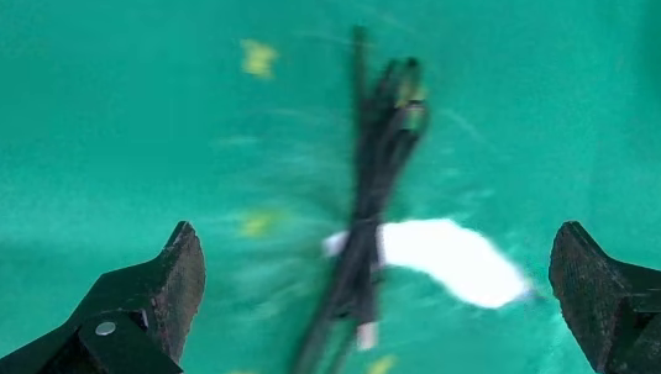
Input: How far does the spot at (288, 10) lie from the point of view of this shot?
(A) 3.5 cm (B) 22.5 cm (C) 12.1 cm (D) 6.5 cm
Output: B
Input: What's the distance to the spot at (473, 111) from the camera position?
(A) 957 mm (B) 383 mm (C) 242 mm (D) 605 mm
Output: C
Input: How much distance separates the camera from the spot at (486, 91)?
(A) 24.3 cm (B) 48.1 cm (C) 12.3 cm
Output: A
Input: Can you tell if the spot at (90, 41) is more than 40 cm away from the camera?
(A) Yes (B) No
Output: B
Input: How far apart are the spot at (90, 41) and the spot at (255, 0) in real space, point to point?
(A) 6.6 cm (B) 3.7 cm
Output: A
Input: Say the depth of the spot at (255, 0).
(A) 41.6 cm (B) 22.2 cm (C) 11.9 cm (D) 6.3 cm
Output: B
